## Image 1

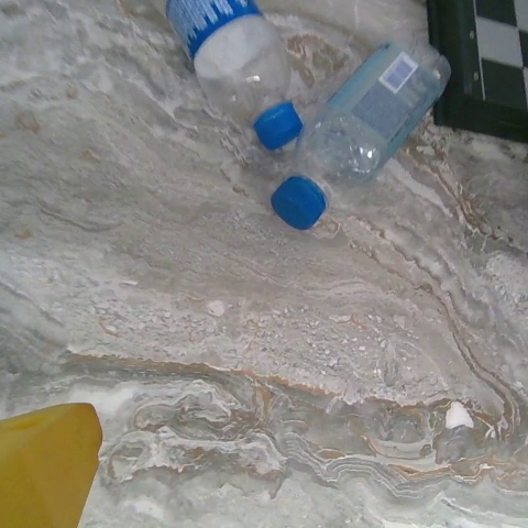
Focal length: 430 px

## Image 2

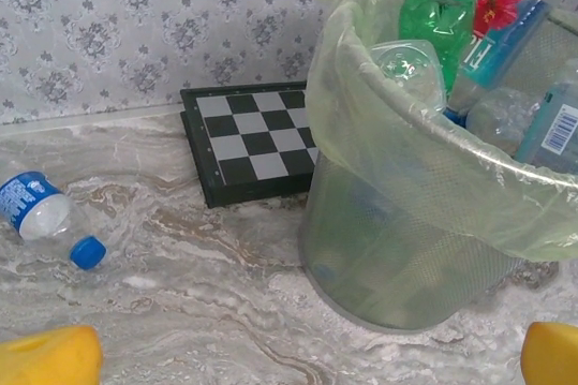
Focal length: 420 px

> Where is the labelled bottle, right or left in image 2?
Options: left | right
left
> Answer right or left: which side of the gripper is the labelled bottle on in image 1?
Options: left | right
right
